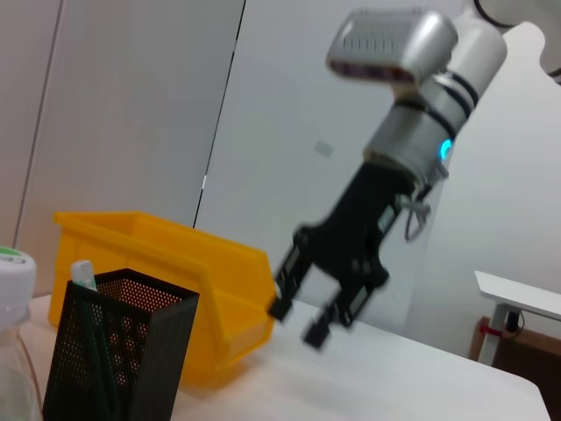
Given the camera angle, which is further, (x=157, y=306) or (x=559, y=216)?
(x=559, y=216)

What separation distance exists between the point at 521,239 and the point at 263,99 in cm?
202.6

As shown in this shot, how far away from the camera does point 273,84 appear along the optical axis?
3.017 feet

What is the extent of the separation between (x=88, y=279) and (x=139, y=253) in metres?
0.13

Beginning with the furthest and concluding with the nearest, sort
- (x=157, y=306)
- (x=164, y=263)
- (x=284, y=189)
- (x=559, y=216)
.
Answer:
(x=559, y=216), (x=284, y=189), (x=164, y=263), (x=157, y=306)

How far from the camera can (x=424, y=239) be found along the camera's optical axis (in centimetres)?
86.9

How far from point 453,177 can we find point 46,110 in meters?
2.32

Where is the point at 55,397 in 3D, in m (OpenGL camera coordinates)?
(-0.157, -0.133, -0.386)

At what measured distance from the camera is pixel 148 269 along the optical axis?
1.664ft

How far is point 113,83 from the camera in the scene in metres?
0.67

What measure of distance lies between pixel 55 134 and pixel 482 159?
2.33 meters

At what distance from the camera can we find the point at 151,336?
36.6 centimetres

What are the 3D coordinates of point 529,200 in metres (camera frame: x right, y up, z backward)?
(1.191, 0.059, -2.526)

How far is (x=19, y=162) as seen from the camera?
56.8cm

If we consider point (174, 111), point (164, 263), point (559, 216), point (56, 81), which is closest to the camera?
point (164, 263)

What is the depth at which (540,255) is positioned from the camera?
8.276 ft

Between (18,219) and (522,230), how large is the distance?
95.61 inches

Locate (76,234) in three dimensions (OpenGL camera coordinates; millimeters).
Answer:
(-196, -22, -533)

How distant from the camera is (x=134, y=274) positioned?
1.447 ft

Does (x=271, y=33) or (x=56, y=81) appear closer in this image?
(x=56, y=81)

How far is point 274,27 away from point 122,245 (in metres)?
0.55

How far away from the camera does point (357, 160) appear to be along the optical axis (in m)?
0.89
